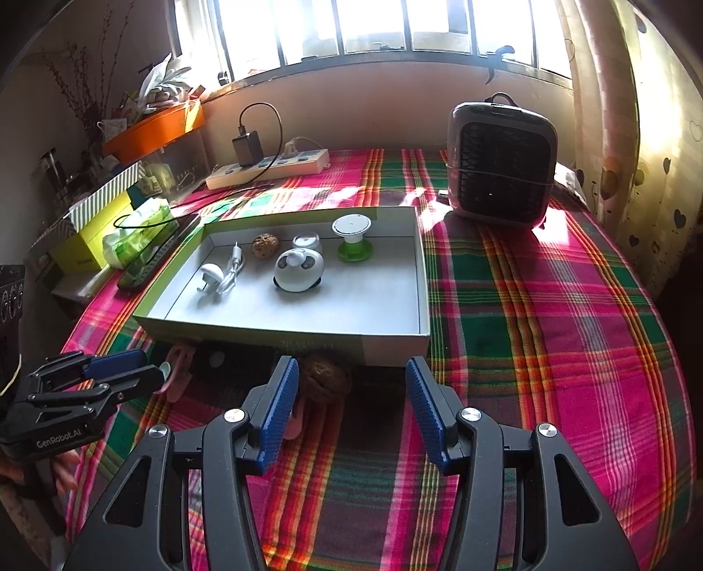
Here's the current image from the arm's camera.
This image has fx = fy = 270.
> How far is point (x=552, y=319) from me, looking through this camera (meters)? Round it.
0.17
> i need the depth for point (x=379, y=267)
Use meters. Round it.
0.23
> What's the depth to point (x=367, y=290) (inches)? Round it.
9
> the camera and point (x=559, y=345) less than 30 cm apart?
Yes
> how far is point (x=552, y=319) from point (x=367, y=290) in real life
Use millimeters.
157
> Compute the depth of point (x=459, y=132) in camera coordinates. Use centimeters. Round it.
21
